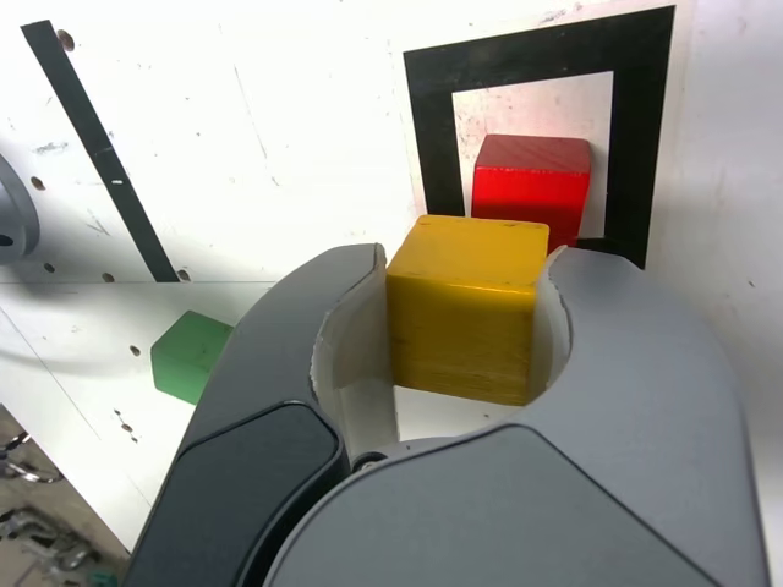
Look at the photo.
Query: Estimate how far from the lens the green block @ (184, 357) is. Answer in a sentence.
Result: It's about 0.289 m away.
